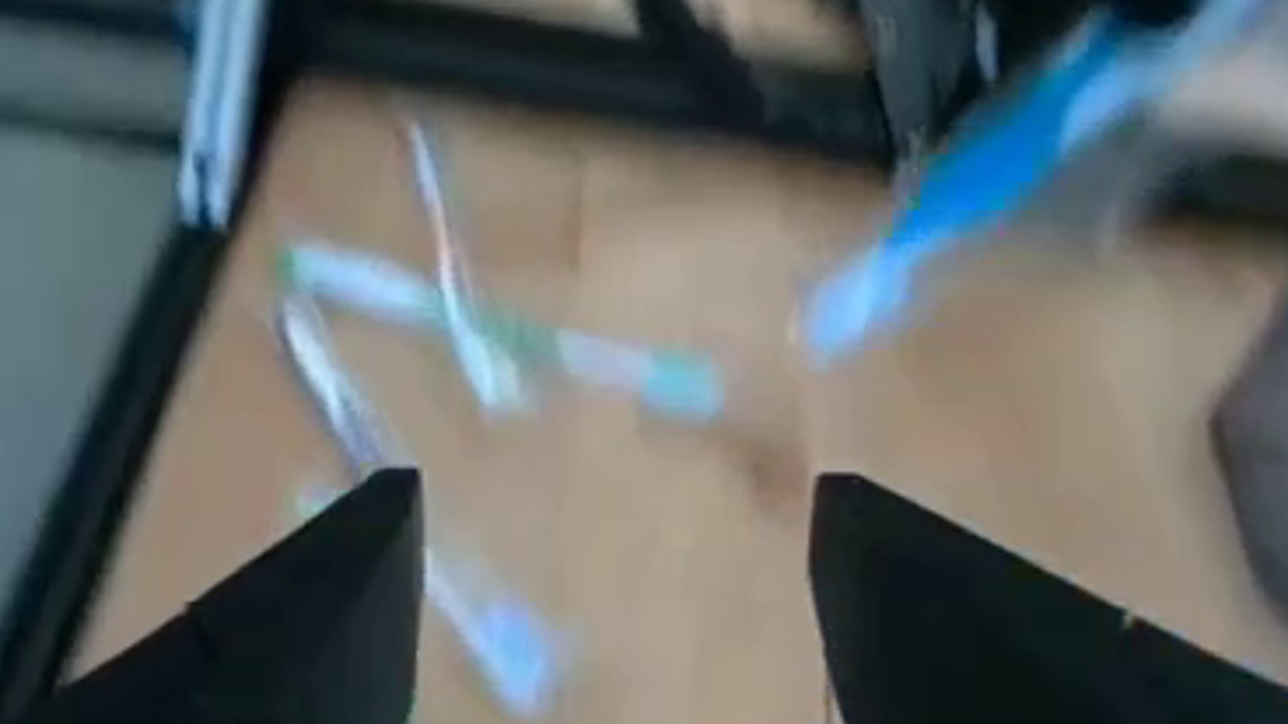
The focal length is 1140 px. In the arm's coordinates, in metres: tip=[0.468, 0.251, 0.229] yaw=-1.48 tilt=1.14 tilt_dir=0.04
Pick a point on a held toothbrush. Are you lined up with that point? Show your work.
Held toothbrush: pixel (1090, 57)
Where the gripper would land if lowered straight down: below the picture
Error right in the picture ≈ 0.067 m
Error up in the picture ≈ 0.075 m
Picture right, in the arm's axes = (cos(yaw), sin(yaw)) = (cos(-1.48), sin(-1.48)) = (0.091, -0.996)
Picture up, in the arm's axes = (-sin(yaw), cos(yaw)) = (0.996, 0.091)
Move = error right * picture right + error up * picture up = 0.067 * (0.091, -0.996) + 0.075 * (0.996, 0.091) = (0.081, -0.060) m
Target = tip + move = (0.468, 0.251) + (0.081, -0.060) = (0.549, 0.191) m
Distance to move = sqrt(0.081^2 + (-0.060)^2) = 0.101 m
Lined up (within 0.02 m)? 0.101 >= 0.02, so no
